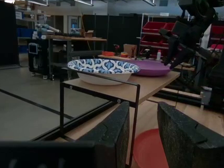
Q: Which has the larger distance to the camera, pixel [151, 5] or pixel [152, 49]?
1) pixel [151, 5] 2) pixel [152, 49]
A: 1
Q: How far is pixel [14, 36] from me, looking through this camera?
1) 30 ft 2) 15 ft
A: 2
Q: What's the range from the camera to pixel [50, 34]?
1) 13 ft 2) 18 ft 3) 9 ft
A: 1
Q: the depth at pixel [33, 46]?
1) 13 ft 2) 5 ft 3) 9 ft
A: 1
